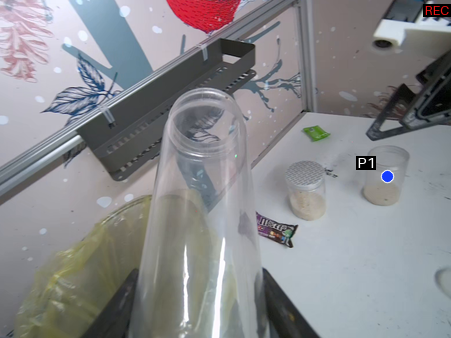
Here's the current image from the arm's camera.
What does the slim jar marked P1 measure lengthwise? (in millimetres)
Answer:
134
